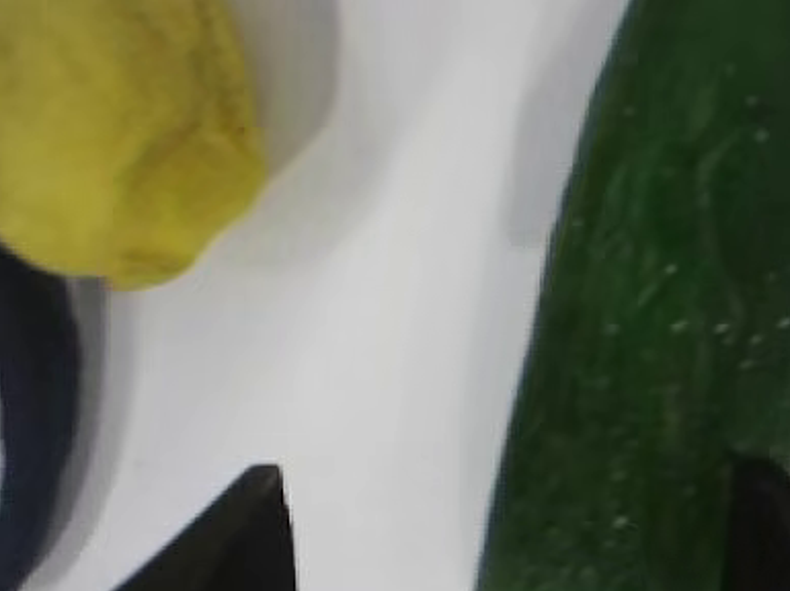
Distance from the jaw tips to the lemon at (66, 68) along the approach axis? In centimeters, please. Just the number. 5.7
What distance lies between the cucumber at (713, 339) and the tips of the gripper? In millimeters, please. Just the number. 34
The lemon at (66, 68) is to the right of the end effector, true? No.
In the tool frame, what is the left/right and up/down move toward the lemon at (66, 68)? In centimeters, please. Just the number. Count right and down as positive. [-6.4, -4.5]
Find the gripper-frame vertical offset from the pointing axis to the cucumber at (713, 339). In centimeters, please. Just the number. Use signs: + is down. -2.2
